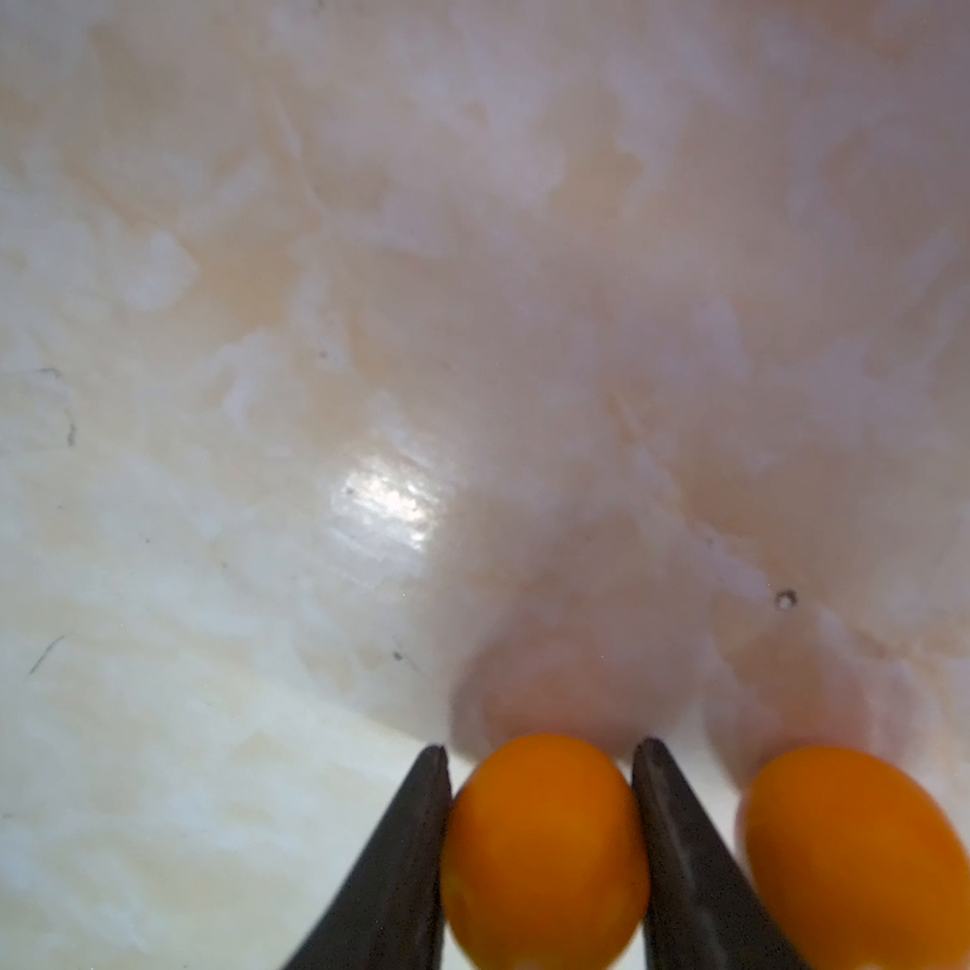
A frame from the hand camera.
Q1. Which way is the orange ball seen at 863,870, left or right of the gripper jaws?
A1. right

